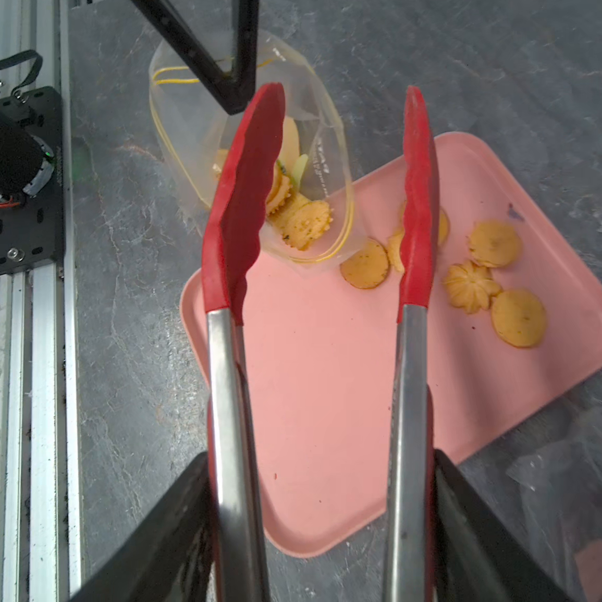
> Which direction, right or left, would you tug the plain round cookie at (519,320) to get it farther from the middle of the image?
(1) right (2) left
(1) right
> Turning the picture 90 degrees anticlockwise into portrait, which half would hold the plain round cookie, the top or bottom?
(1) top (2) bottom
(1) top
